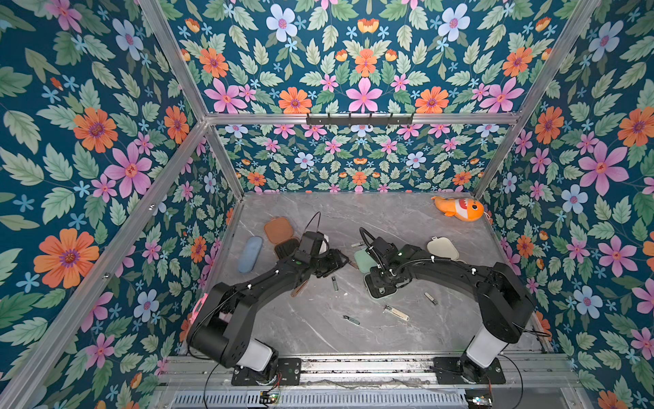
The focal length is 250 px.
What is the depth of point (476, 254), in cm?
102.7
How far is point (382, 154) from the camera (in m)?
1.10
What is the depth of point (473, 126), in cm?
99.0
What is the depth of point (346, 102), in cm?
91.4
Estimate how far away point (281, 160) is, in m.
1.12
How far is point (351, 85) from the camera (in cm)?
86.8
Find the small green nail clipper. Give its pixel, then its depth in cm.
(352, 320), 85.1 cm
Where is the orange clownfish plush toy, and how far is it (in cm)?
(464, 208), 105.7 cm
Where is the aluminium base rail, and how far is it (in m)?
(174, 371), 0.769 m
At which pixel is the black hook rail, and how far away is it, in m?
(349, 120), 0.940 m
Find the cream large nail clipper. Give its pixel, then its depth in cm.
(389, 309), 86.7 cm
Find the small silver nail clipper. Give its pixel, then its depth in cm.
(431, 298), 89.2 cm
